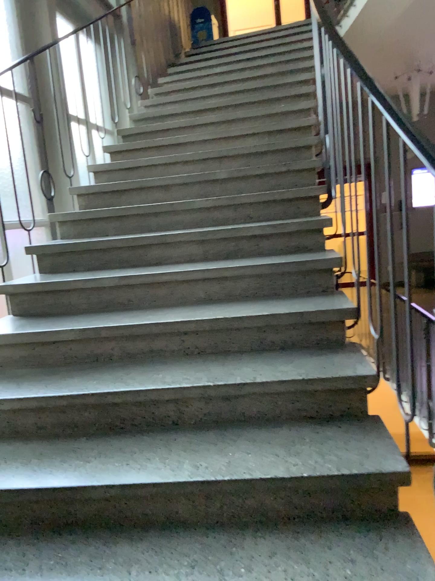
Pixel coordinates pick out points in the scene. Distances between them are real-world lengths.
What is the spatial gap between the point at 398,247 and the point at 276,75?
3.60 m

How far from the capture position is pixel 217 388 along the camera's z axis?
5.25 ft

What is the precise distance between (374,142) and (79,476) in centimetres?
134

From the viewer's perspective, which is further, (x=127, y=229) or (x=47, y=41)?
(x=47, y=41)

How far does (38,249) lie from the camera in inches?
101

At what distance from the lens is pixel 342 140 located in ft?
6.47

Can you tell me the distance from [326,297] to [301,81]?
2748 mm

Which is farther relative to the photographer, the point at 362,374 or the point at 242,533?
the point at 362,374

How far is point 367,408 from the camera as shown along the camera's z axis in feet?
5.26

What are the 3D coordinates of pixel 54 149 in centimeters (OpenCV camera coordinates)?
(-122, -101, 362)

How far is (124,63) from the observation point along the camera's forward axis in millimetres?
4301

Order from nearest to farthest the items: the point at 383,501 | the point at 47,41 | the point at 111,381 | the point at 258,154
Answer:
the point at 383,501, the point at 111,381, the point at 258,154, the point at 47,41

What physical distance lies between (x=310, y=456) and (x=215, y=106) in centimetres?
342

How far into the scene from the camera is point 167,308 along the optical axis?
2.16 meters

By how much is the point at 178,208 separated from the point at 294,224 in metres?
0.78

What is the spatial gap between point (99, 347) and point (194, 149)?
6.21 feet

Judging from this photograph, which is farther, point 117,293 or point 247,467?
point 117,293

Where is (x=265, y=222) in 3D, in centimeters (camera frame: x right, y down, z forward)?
(24, -31, 240)

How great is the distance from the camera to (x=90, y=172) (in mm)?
3479

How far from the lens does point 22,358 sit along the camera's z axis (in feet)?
6.65

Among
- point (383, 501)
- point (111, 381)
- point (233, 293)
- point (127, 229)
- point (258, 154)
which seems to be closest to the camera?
point (383, 501)

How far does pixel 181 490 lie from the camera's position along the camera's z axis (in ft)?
4.50

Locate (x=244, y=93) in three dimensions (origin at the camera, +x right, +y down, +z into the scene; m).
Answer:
(0.25, -1.69, 4.26)
